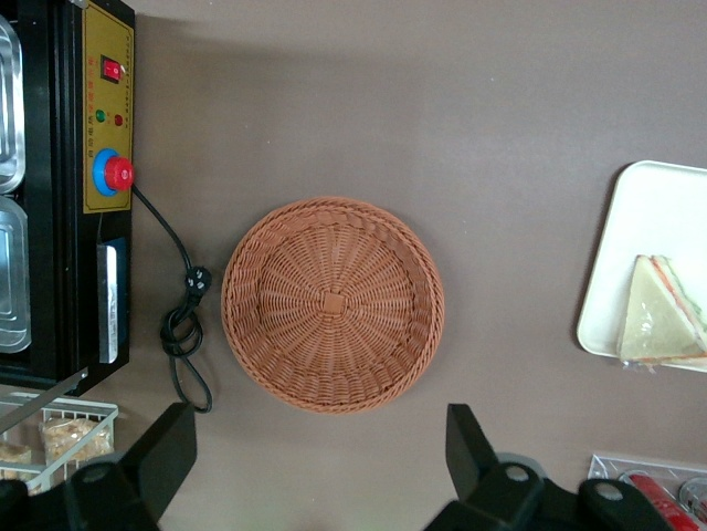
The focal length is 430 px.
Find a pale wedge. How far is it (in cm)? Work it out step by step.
Position in the image: (662, 326)
Opposite edges: (661, 256), (661, 363)
Span in the image = 363 - 256 = 107 px
Real span ≈ 14.8 cm
Distance from the camera = focal length × real span / span in the image = 430 × 14.8 / 107 = 59.5 cm
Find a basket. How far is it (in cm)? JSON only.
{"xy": [333, 305], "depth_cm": 60.1}
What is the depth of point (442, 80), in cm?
55.1
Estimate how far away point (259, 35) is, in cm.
55.5
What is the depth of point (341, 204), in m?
0.532
